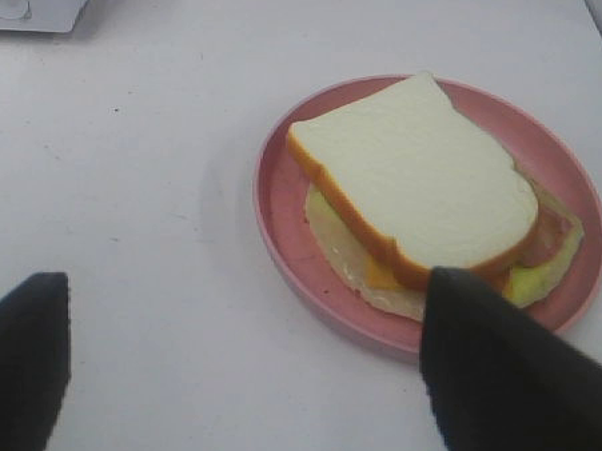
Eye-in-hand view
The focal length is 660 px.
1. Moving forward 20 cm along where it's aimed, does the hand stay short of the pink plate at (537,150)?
Yes.
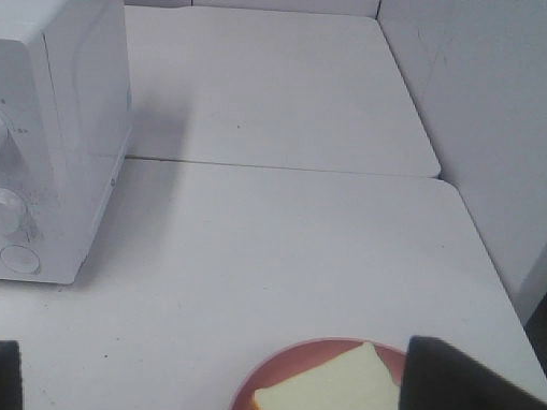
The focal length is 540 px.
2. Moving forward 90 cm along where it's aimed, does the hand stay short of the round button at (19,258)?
No.
